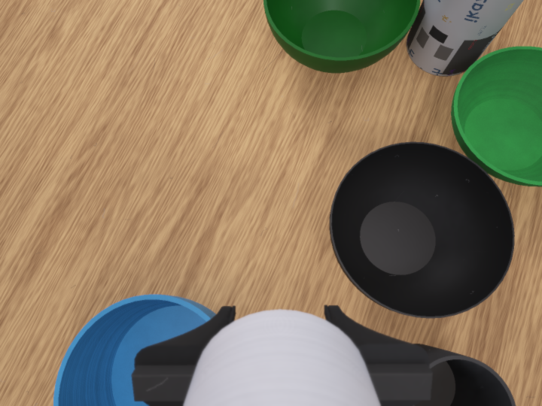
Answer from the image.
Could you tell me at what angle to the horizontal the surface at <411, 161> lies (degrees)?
69 deg
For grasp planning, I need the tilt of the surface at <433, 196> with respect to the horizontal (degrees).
47 deg
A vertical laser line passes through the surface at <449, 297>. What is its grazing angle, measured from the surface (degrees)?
25 deg
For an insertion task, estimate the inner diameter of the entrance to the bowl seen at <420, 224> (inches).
5 inches
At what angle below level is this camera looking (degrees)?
75 deg
